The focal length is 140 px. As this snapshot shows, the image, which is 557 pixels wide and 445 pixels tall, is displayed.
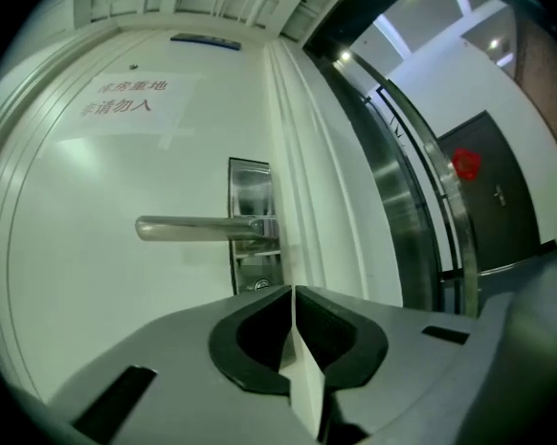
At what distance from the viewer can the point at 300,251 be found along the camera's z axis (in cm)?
19.2

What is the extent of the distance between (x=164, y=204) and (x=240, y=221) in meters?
0.12

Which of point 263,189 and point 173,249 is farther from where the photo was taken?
point 263,189

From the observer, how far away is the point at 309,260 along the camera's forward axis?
18.9 cm

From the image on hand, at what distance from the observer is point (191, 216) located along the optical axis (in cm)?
17.2

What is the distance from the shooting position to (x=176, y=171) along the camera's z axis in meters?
0.18

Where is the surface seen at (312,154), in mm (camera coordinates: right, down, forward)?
(60, -123, 239)

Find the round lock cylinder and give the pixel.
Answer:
[259,285]

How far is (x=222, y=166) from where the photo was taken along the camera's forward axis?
0.680ft

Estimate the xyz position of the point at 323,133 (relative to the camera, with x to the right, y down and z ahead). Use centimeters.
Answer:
(9.3, -18.6, 26.1)

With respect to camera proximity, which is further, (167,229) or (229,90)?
(229,90)

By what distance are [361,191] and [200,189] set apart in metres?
0.33

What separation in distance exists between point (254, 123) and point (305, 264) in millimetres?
281

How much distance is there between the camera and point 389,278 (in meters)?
0.28

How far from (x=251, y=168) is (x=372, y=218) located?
0.956 ft

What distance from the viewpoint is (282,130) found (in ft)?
0.80

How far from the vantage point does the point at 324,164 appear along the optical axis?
23.8 centimetres

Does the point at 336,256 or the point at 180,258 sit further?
the point at 336,256
